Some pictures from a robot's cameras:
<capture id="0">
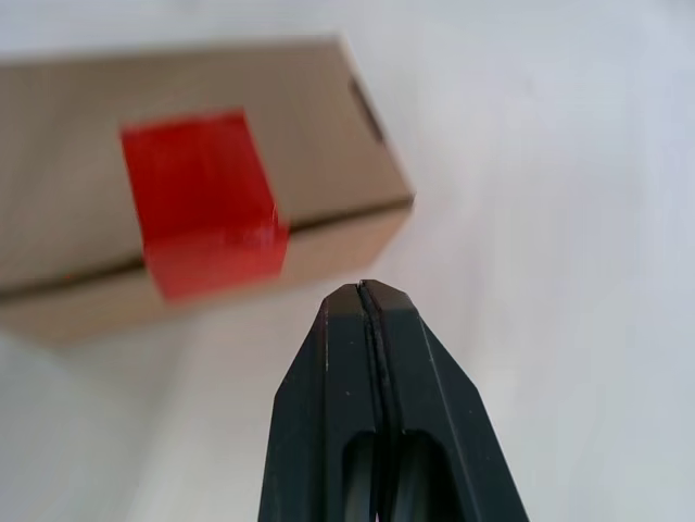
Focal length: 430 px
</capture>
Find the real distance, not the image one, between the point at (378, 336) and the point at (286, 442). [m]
roughly 0.022 metres
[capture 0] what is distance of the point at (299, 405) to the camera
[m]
About 0.060 metres from the camera.
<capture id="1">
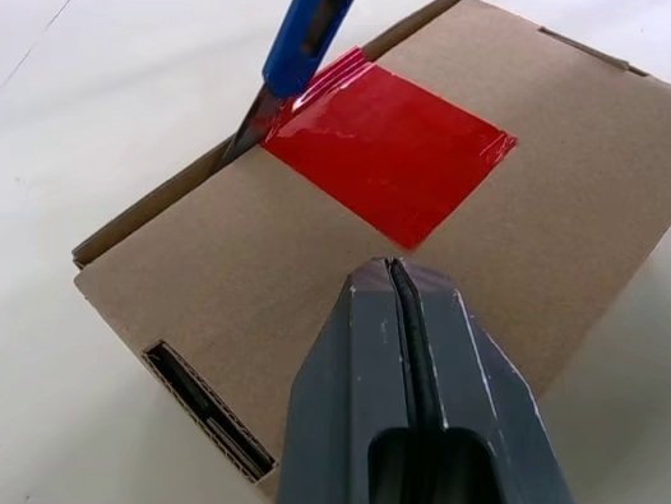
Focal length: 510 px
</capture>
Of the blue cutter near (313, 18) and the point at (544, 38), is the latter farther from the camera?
yes
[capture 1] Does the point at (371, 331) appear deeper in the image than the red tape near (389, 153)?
no
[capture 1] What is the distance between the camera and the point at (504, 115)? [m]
0.132 metres, roughly.
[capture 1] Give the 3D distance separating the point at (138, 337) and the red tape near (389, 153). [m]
Looks like 0.073 metres.
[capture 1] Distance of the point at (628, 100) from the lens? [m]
Roughly 0.130 metres.
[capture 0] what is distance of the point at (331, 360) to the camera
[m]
Roughly 0.064 metres.
